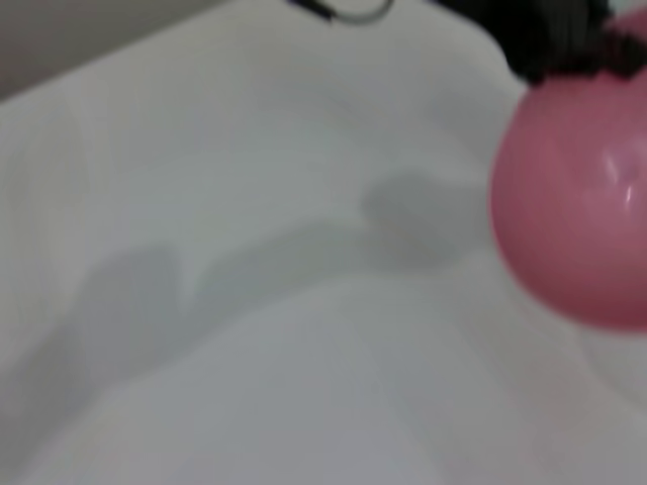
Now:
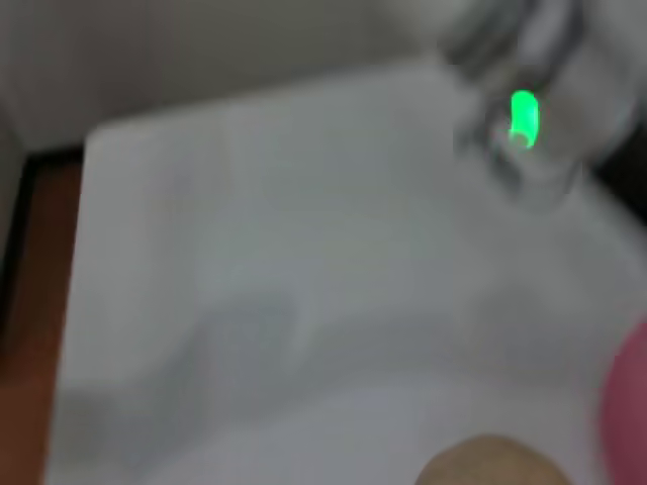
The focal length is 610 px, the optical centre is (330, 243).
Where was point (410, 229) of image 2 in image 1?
[254, 165]
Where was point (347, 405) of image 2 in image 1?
[215, 357]
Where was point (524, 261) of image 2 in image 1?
[368, 168]
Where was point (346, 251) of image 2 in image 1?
[192, 203]
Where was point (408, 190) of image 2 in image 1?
[246, 126]
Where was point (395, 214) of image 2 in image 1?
[237, 154]
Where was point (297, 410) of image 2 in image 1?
[166, 376]
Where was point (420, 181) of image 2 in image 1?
[256, 114]
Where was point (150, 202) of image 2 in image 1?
out of view
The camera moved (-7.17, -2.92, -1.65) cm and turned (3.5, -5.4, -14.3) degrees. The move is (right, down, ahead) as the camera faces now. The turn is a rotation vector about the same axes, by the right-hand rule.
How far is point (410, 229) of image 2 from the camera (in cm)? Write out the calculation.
In image 1: (254, 165)
Lens distortion: small
Corrected for the turn = (254, 165) rotated by (-3.5, 5.4, 14.3) degrees = (328, 194)
Disparity in x = 328 - 410 = -82 px
Pixels from centre = 328 - 330 = -2 px
Depth = (focal length · move right - pixels from centre · move ahead) / disparity = (610 · (-7.17) - (-2) · (-1.65)) / (-82) = (-4373.7 - 3.3) / (-82) = -4377 / (-82) = 53.4 cm
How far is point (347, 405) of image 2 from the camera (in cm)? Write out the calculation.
In image 1: (215, 357)
Lens distortion: small
Corrected for the turn = (215, 357) rotated by (-3.5, 5.4, 14.3) degrees = (243, 369)
Disparity in x = 243 - 347 = -104 px
Pixels from centre = 243 - 330 = -87 px
Depth = (focal length · move right - pixels from centre · move ahead) / disparity = (610 · (-7.17) - (-87) · (-1.65)) / (-104) = (-4373.7 - 143.55) / (-104) = -4517.25 / (-104) = 43.4 cm
